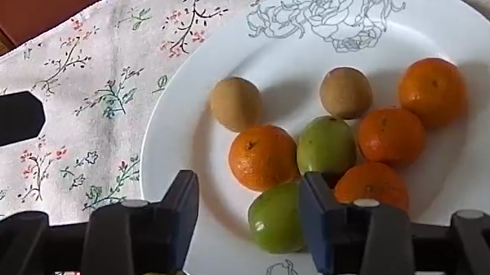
Is the 0.4 inches opening of the gripper wide enough for the brown round fruit at <345, 91>? Write 1 for yes and 0 for no. Answer: 0
In image coordinates, must the white plate at <374, 24> move up or down to reach the brown round fruit at <345, 91>? Answer: Down.
Relative to the green fruit at <274, 219>, how far left/right, up/down and forward/back is the brown round fruit at <345, 91>, using the camera's directions? Answer in inches. Round it. Answer: Right: 1 inch, up: 2 inches, forward: 1 inch.
Determine if the white plate at <374, 24> sits right or left of the green fruit at <274, 219> in the picture. Answer: Right.
